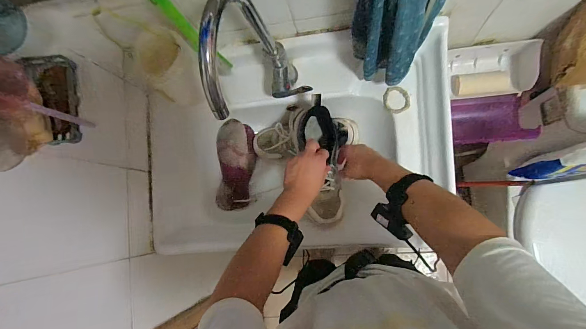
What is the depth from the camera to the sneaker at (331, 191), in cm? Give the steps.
Edges: (316, 93), (324, 225)
Real span parallel to the image plane ≈ 29.3 cm
Apparent span = √((324 - 316)² + (225 - 93)²) = 132 px
Focal length ≈ 300 px
Distance = focal length · real span / apparent span = 300 · 29.3 / 132 = 66.6 cm
